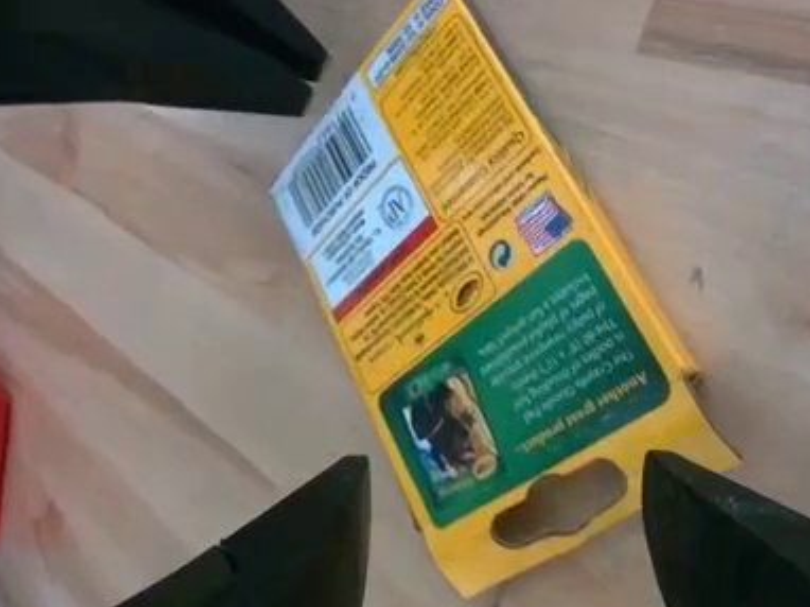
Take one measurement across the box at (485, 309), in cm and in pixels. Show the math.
True size: about 11.1 cm
Opposite edges: (359, 70), (602, 530)
Size in pixels = sqrt((602 - 359)^2 + (530 - 70)^2) = 520 px
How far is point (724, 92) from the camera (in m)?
0.116
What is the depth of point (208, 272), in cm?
21.6
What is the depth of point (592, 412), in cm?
12.4
